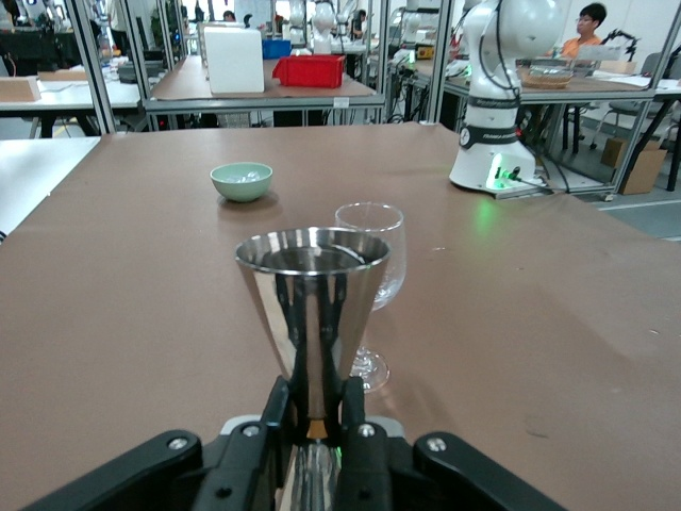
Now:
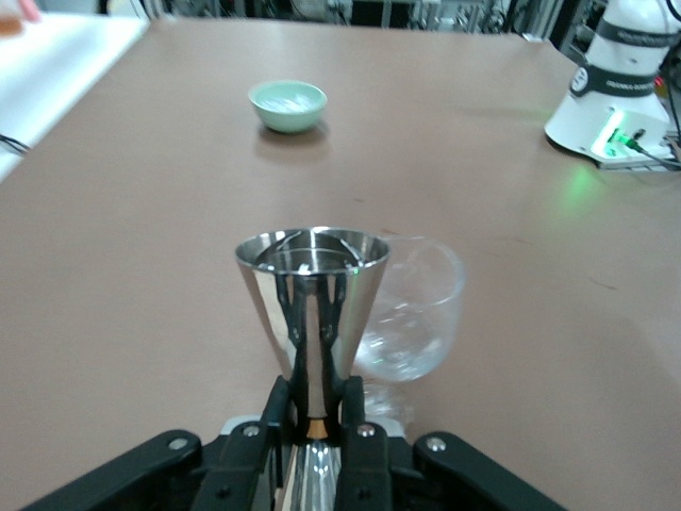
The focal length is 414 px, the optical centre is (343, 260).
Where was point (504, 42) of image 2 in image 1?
[406, 127]
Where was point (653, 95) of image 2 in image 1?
[518, 141]
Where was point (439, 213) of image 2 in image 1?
hidden
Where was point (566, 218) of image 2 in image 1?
[478, 231]
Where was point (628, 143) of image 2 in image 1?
[510, 176]
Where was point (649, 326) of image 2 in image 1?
[552, 288]
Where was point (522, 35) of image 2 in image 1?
[419, 122]
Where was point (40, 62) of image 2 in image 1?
[2, 174]
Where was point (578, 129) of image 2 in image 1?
[472, 172]
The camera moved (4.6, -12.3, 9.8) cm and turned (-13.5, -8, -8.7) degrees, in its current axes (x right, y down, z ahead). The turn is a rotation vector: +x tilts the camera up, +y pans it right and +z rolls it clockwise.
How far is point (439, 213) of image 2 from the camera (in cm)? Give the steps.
Match in image 1: hidden, so can't triangulate
Depth by eye ≈ 61.4 cm
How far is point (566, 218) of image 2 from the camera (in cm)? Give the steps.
Match in image 1: (478, 231)
Lens distortion: small
Corrected for the turn = (478, 231) rotated by (13.5, 8, 8.7) degrees = (564, 153)
Shift in y = 153 − 218 = -65 px
Pixels from centre = 153 − 260 = -107 px
Depth = (focal length × move down − pixels from centre × move ahead) / shift = (414 × (-12.3) − (-107) × 9.8) / (-65) = (-5092.2 − (-1048.6)) / (-65) = -4043.6 / (-65) = 62.2 cm
